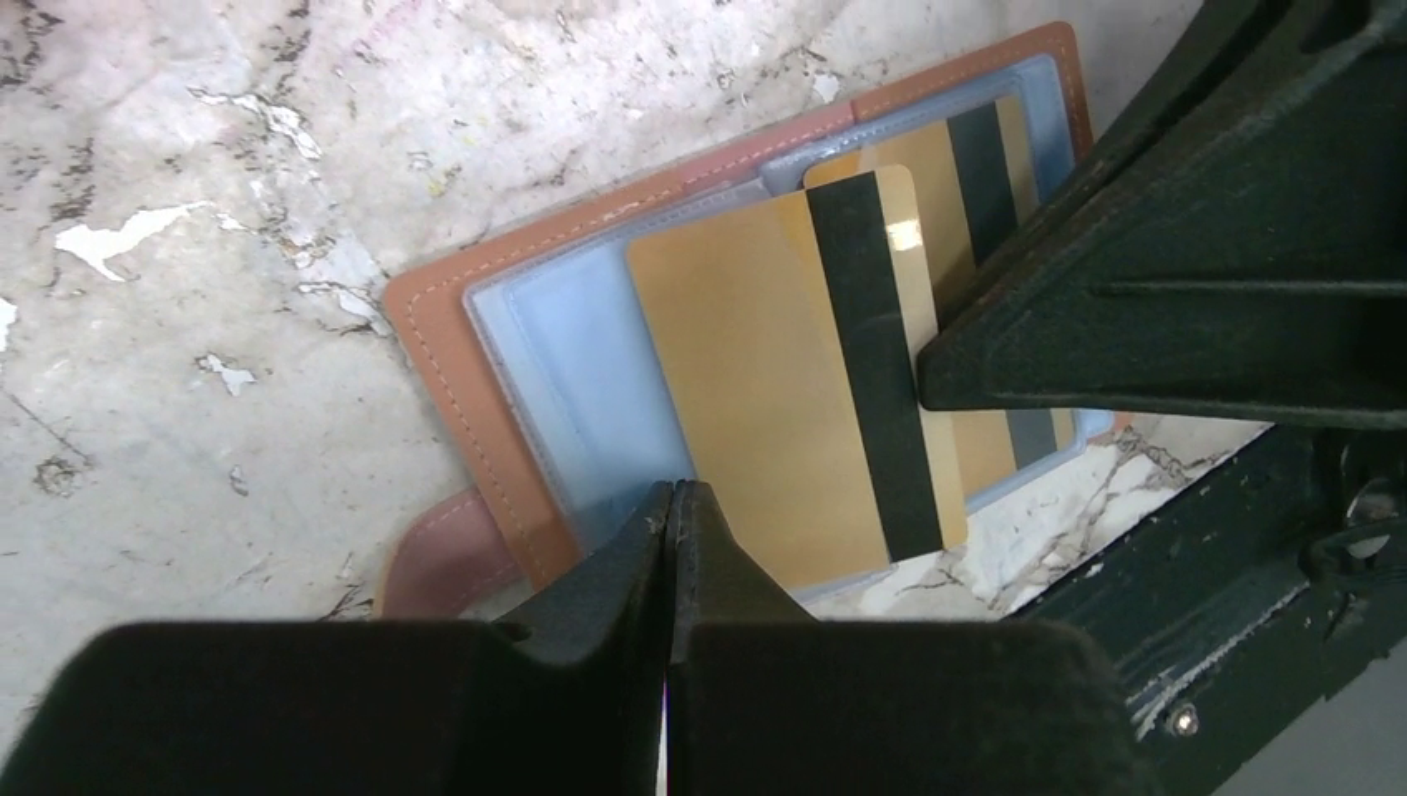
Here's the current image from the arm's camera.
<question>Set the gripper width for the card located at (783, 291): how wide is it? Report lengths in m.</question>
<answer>0.05 metres</answer>
